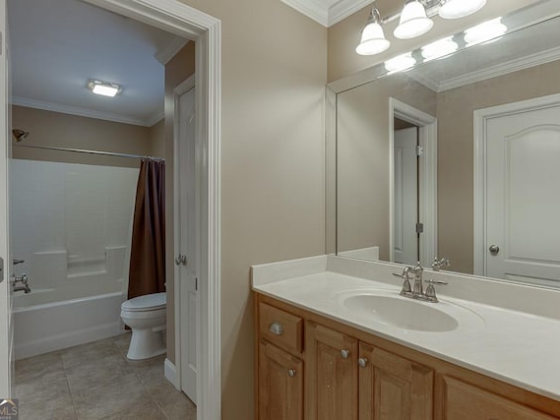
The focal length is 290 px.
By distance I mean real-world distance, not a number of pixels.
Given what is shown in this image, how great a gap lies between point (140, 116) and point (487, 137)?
147 inches

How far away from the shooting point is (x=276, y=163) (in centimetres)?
160

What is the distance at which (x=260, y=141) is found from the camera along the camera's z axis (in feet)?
5.02

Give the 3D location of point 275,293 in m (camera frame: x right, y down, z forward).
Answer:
(-0.02, 0.39, 1.38)

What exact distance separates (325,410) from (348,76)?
66.5 inches

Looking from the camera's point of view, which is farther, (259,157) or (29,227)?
(29,227)

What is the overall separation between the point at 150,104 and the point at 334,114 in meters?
2.46

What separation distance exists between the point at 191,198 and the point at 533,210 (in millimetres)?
1800

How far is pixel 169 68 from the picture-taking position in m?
2.15

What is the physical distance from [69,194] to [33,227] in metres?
0.46

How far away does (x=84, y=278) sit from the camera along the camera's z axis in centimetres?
307

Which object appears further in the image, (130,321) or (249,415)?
(130,321)

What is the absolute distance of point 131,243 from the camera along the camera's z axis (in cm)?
307

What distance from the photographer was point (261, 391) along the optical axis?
1.44m

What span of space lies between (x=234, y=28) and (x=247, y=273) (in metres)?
1.21

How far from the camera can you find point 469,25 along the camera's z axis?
1317 millimetres

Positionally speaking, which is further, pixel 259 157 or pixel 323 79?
pixel 323 79

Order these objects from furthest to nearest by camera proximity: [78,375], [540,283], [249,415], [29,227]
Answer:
[29,227], [78,375], [249,415], [540,283]

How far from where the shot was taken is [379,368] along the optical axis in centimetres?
98

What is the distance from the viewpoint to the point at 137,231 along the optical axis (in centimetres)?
298

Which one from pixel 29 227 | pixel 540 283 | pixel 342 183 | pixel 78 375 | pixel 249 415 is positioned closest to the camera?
pixel 540 283

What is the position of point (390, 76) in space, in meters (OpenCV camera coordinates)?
(0.59, -0.72, 1.59)

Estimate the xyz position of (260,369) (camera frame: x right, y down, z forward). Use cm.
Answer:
(-10, 79, 145)
